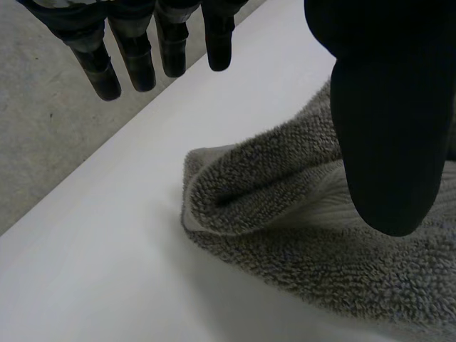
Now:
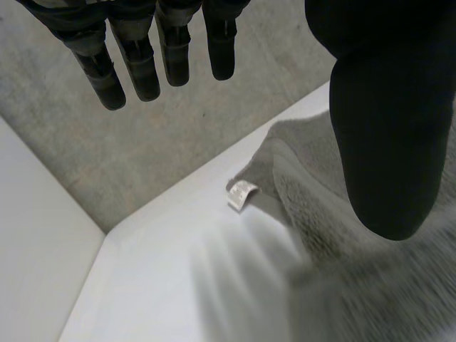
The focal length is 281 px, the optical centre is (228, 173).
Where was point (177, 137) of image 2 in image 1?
[18, 149]
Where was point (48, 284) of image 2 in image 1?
out of view
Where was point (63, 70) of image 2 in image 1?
out of view
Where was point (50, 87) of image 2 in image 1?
out of view
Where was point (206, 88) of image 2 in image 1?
[46, 80]
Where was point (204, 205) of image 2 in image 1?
[66, 247]
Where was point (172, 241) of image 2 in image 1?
[21, 315]
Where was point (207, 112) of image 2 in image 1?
[55, 111]
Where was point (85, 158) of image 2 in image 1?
out of view
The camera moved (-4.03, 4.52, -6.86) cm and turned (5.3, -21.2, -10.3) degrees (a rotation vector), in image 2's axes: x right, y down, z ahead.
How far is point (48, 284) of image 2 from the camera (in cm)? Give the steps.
Match in image 1: out of view, so can't triangulate
Depth by eye ≈ 40.6 cm
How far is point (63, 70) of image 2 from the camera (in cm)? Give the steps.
Match in image 1: out of view, so can't triangulate
Depth by eye ≈ 57.9 cm
